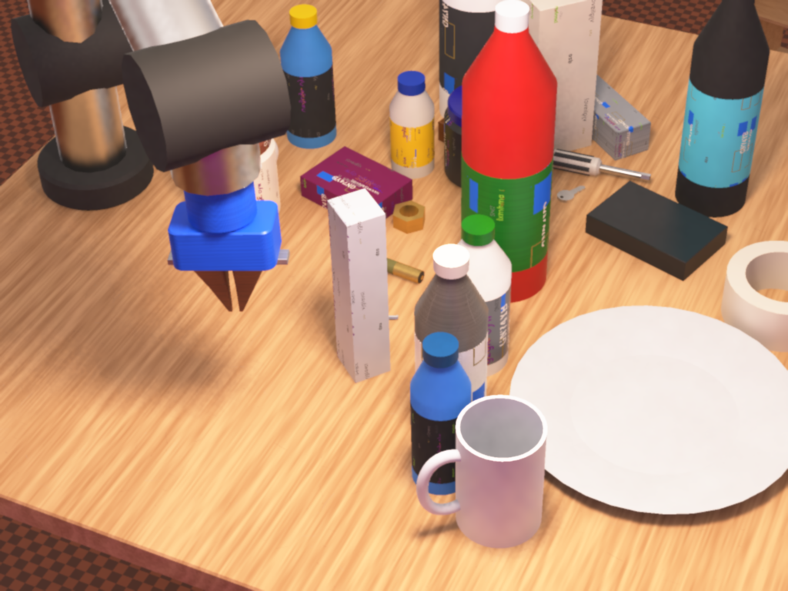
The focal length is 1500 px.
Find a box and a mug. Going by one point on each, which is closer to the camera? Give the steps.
Box: at (656, 230), depth ~ 155.2 cm
Mug: at (491, 484), depth ~ 122.3 cm
Depths: 122.3 < 155.2
Answer: mug
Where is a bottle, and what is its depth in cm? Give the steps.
Position in the image: (511, 145)
Edges: (462, 148), (552, 153)
Apparent size = sqrt((552 - 462)**2 + (153 - 148)**2) = 90 px
Real size ~ 8.5 cm
Distance from the camera = focal length * real size / apparent size = 1500 * 8.5 / 90 = 141.7 cm
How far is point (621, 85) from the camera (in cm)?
180.3
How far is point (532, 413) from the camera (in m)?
1.250
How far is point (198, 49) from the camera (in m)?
1.143
